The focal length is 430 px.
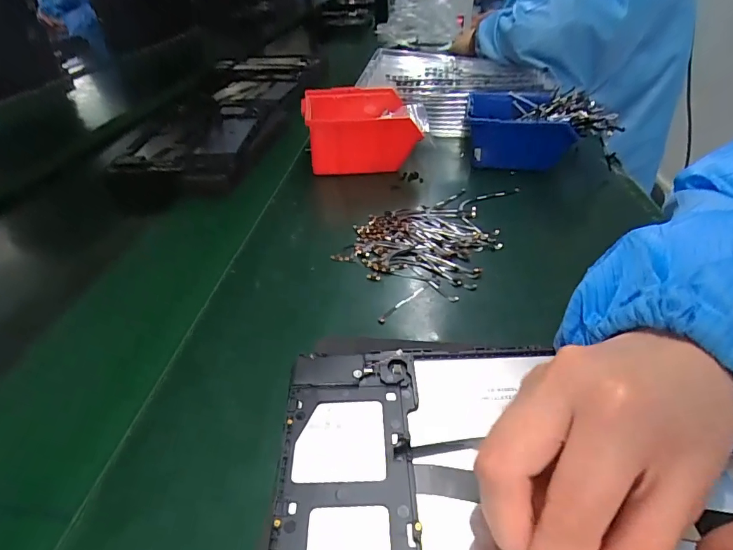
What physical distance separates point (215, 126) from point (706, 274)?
54.8 centimetres

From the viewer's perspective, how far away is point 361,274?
14.07 inches

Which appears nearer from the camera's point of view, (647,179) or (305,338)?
(305,338)

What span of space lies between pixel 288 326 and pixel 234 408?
77 mm

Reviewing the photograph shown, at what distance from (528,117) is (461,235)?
21.9 cm

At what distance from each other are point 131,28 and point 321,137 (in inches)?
41.63

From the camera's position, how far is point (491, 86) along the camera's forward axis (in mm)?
566

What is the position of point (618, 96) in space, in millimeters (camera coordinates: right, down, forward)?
(437, -310, 748)

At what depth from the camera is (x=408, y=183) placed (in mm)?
491

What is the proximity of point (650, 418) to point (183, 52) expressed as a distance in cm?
140.0

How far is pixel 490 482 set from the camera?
0.15 metres

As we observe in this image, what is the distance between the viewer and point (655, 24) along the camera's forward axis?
28.15 inches

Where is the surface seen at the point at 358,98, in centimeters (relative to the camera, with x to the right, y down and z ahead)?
(-1.0, -22.9, 55.9)

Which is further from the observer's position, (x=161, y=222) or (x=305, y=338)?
(x=161, y=222)

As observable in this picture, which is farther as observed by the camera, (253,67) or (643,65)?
(253,67)

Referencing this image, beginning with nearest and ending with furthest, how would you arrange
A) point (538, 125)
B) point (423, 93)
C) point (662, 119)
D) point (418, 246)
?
point (418, 246) < point (538, 125) < point (423, 93) < point (662, 119)

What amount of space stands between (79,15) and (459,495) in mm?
1885

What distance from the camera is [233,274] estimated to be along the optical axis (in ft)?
1.17

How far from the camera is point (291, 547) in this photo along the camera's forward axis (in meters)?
0.17

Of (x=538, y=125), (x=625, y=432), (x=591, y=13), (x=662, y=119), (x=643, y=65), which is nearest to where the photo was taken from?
(x=625, y=432)

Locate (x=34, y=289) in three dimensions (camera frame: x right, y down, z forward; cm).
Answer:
(-55.8, 2.5, 72.4)

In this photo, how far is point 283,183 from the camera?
1.692 feet

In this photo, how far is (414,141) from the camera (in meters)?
0.48
